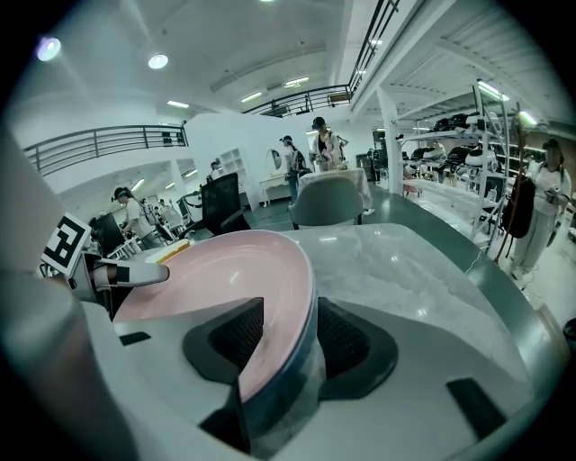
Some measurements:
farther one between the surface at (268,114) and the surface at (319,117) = surface at (268,114)
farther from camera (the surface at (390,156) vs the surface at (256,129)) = surface at (256,129)
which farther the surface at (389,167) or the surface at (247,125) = surface at (247,125)
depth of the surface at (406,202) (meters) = 2.08
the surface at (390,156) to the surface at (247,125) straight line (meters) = 3.63
